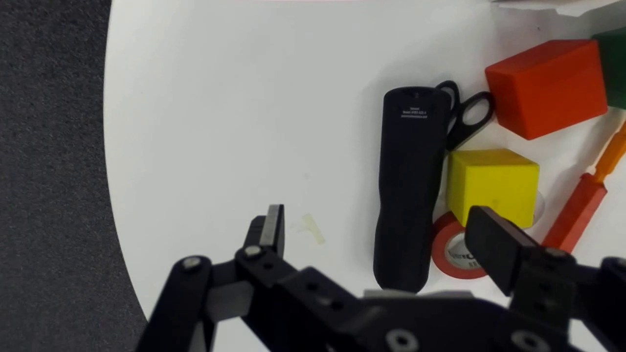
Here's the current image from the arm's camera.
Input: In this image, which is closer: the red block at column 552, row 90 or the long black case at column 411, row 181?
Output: The red block
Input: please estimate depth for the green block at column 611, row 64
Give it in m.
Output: 0.227 m
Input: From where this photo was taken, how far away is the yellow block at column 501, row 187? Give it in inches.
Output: 9.5 in
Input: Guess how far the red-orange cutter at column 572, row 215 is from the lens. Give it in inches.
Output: 11.1 in
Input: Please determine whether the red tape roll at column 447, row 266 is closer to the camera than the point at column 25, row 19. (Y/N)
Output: Y
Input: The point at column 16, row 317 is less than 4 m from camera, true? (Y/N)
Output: Y
